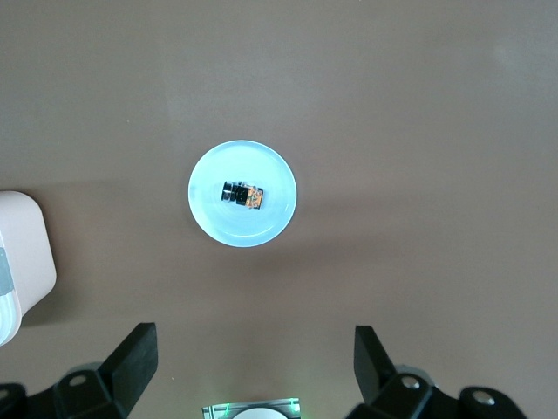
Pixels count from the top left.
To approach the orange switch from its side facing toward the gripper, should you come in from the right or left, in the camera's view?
right
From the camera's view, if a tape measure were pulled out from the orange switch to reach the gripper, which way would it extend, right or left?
right
